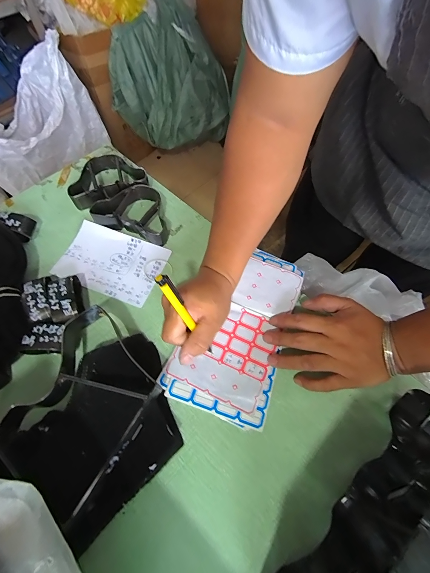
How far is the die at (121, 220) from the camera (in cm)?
43.4
